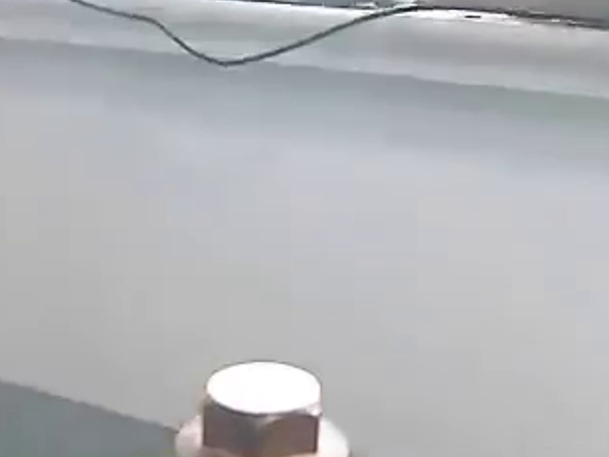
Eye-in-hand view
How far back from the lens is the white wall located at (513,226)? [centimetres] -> Around 45.0 centimetres
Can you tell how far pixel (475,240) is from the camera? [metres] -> Around 0.461 metres
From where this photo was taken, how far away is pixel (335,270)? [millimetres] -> Around 503 millimetres
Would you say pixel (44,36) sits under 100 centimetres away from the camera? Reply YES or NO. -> YES
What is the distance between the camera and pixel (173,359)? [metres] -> Around 0.571 metres
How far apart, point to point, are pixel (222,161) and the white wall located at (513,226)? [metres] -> Around 0.170 metres
